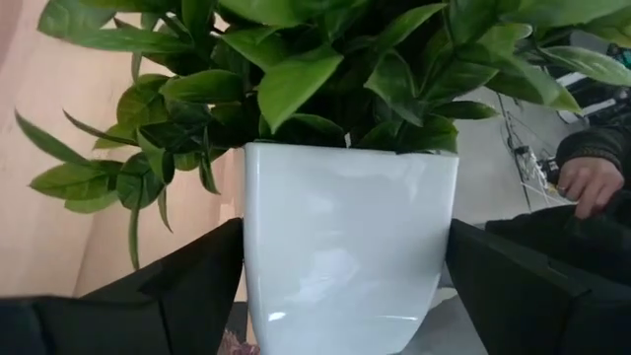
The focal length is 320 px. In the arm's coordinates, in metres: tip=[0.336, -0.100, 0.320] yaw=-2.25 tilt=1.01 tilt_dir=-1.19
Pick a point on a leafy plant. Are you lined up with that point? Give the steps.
Leafy plant: pixel (296, 68)
Going straight down, the gripper lands at: (347, 236)
Gap right in the image ≈ -0.038 m
Gap up in the image ≈ 0.033 m
Image right, in the arm's axes = (cos(yaw), sin(yaw)) = (cos(-2.25), sin(-2.25)) = (-0.628, -0.778)
Image up, in the arm's axes = (-sin(yaw), cos(yaw)) = (0.778, -0.628)
Move = gap right × image right + gap up × image up = -0.038 × (-0.628, -0.778) + 0.033 × (0.778, -0.628) = (0.050, 0.009) m
Goal = tip + move = (0.336, -0.100) + (0.050, 0.009) = (0.386, -0.091) m
Length of the move = √(0.050² + 0.009²) = 0.051 m
Lined up (within 0.02 m)? 0.051 ≥ 0.02, so no
